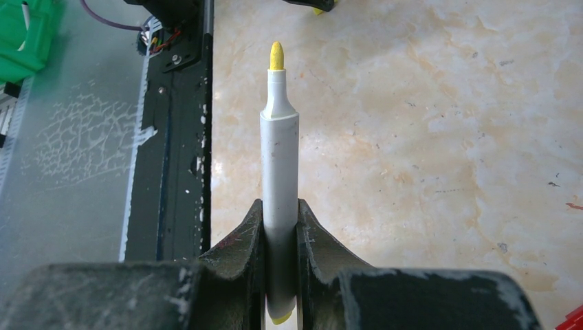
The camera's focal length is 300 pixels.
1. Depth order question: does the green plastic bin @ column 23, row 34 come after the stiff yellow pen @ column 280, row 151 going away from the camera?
Yep.
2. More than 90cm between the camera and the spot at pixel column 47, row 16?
Nope.
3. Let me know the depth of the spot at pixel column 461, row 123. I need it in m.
0.250m.
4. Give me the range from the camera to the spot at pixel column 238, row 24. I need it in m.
0.413m.
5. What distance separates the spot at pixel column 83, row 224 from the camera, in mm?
413mm.
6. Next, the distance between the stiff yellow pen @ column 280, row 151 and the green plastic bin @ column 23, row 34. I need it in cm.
86.4cm.
